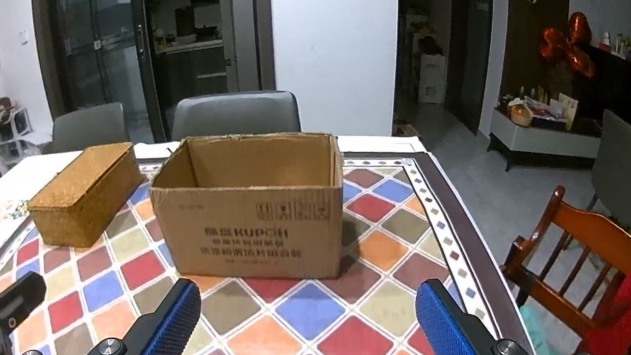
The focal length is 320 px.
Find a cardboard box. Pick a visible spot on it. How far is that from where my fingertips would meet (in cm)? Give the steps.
Where the fingertips would meet: pixel (311, 279), depth ≈ 12.9 cm
Cardboard box: pixel (247, 219), depth ≈ 35.9 cm
Forward = object depth - fingertip depth = 35.9 - 12.9 = 23.0 cm
Right of the fingertips ≈ -7.2 cm
Down from the fingertips ≈ -0.6 cm
Distance = √(forward² + right² + down²) = √(23.0² + (-7.2)² + (-0.6)²) = 24.1 cm
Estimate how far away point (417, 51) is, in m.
3.311
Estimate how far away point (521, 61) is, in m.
1.948
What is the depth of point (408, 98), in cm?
348.9
